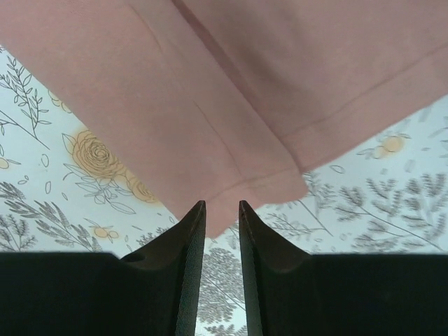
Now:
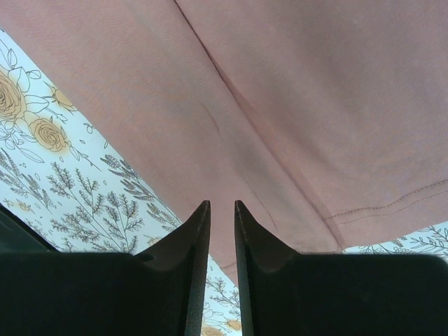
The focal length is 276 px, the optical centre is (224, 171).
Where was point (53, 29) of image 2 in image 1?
out of view
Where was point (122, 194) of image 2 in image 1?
[9, 215]
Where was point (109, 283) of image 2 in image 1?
on the gripper
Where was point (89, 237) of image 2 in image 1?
out of view
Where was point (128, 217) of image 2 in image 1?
[20, 236]
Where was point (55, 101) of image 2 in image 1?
out of view
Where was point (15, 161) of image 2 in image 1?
out of view
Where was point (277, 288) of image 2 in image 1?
on the gripper
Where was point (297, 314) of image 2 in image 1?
on the gripper
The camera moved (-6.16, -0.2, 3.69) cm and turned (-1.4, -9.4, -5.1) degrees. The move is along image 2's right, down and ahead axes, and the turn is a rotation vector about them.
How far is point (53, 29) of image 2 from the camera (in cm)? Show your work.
Match in image 1: out of view, so can't triangulate
Depth by eye ≈ 15.9 cm
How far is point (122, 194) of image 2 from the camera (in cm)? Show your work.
Match in image 1: (9, 215)
Lens distortion: small
Corrected for the turn = (9, 215) rotated by (1.4, 9.4, 5.1) degrees = (72, 189)
Parallax in x = 72 − 122 = -50 px
Pixels from centre = 72 − 224 = -152 px
Depth = (focal length × move right − pixels from centre × move ahead) ÷ parallax = (276 × (-6.16) − (-152) × 3.69) ÷ (-50) = (-1700.16 − (-560.88)) ÷ (-50) = -1139.28 ÷ (-50) = 22.8 cm
